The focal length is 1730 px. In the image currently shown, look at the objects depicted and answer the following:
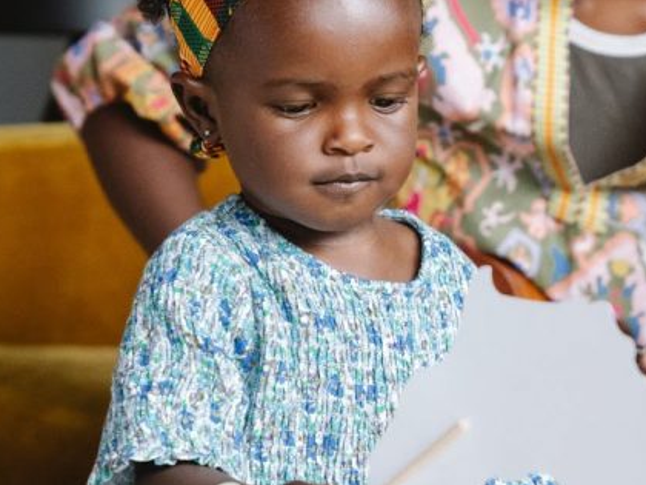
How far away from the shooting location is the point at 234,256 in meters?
1.12

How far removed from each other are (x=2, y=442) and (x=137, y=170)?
0.60 m

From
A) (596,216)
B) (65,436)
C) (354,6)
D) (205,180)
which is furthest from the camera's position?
(205,180)

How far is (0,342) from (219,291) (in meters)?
1.39

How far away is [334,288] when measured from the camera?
1.12 m

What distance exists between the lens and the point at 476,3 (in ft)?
5.33

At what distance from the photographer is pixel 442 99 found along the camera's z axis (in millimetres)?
1579

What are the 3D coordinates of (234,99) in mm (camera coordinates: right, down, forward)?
(-55, -89, 1086)

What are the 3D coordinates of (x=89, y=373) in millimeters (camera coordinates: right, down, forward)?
(-281, 158, 2145)

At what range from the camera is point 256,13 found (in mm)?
1064

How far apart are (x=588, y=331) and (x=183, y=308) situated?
0.83 ft

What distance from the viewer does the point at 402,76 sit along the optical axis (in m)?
1.08

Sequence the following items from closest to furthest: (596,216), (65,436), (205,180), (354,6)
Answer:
1. (354,6)
2. (596,216)
3. (65,436)
4. (205,180)

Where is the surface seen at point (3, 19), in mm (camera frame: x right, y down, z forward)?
(-568, -399, 3136)

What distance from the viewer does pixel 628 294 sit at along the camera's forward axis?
1.60 meters

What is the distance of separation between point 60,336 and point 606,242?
1102 millimetres

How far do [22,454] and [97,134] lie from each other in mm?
547

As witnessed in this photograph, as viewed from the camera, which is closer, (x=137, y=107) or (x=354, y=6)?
(x=354, y=6)

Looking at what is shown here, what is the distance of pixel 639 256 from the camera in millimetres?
1608

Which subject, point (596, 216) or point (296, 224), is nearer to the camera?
point (296, 224)

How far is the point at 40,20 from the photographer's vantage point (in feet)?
10.1

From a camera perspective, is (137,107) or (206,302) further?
(137,107)

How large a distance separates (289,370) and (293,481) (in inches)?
5.1
